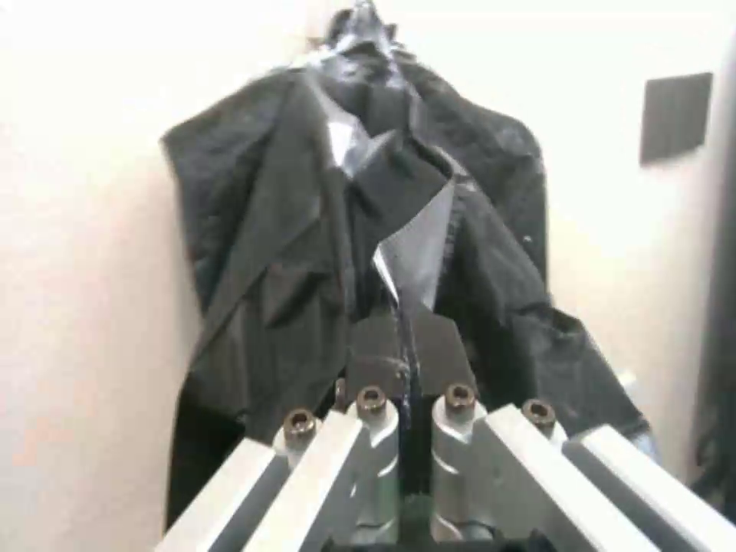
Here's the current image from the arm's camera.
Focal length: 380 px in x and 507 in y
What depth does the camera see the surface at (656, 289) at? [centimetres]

Estimated at 62 cm.

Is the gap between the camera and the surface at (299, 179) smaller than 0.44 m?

Yep.

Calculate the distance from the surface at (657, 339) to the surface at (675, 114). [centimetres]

roughly 29 cm

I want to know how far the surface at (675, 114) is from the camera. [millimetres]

The surface at (675, 114) sits about 554 mm away.

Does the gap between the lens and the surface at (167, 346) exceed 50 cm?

Nope.

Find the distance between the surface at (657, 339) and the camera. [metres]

Approximately 0.66 m.

